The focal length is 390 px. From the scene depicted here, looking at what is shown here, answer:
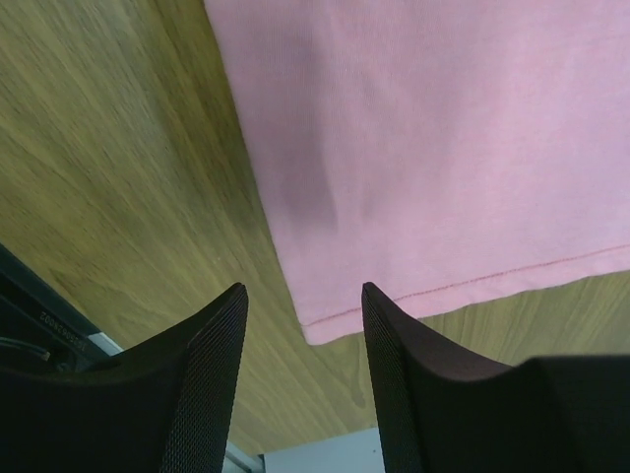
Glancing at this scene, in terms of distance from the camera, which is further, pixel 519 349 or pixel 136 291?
pixel 519 349

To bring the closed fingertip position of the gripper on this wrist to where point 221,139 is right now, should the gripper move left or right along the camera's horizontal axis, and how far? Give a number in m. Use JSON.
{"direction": "left", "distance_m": 0.028}

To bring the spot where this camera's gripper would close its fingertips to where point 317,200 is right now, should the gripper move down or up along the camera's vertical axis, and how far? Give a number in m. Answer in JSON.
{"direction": "up", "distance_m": 0.035}

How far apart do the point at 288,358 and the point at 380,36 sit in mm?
198

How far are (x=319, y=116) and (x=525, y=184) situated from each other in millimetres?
103

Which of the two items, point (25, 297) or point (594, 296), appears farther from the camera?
point (594, 296)

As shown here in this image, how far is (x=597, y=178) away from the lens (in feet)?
0.592

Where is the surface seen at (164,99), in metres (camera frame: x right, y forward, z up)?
(-0.048, 0.121, 0.044)

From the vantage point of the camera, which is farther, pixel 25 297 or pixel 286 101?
pixel 25 297

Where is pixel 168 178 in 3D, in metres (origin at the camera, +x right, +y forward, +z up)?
(-0.054, 0.142, 0.022)

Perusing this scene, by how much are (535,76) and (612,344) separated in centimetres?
30.6

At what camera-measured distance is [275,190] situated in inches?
6.07

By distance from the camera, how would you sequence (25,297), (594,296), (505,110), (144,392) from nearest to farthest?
1. (144,392)
2. (505,110)
3. (25,297)
4. (594,296)

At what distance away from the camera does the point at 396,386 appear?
0.081m

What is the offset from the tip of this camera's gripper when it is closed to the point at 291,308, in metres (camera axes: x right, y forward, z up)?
(-0.009, 0.066, -0.019)

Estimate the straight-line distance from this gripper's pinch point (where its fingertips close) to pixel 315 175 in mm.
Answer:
44

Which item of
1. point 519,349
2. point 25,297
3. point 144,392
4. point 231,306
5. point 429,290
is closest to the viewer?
point 144,392

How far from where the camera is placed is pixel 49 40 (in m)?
0.105

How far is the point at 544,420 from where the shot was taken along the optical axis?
0.034m

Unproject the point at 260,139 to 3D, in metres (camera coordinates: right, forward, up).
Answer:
(-0.020, 0.137, 0.035)

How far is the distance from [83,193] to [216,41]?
75mm

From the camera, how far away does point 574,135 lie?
0.159 m

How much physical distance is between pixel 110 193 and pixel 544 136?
0.172 meters

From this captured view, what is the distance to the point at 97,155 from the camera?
0.430 ft

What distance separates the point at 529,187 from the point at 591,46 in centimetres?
6.2

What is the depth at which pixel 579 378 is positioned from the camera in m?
0.033

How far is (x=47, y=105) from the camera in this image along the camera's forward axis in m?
0.117
